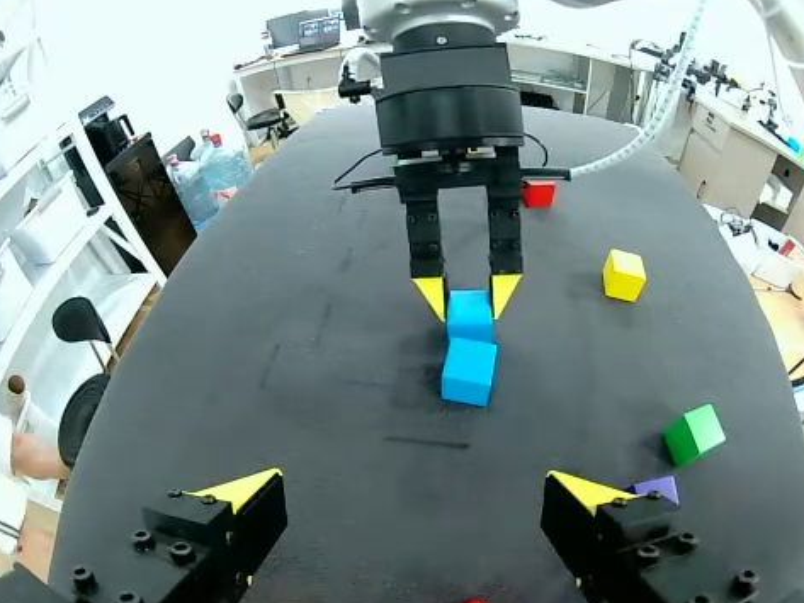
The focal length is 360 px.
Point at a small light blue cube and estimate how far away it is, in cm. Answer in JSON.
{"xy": [469, 362], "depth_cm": 21.6}
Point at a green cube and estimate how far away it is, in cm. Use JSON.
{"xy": [696, 432], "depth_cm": 17.2}
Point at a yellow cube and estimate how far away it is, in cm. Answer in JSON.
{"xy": [624, 269], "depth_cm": 25.4}
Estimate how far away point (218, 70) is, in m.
1.699
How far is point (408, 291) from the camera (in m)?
0.294
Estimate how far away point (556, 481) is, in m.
0.095
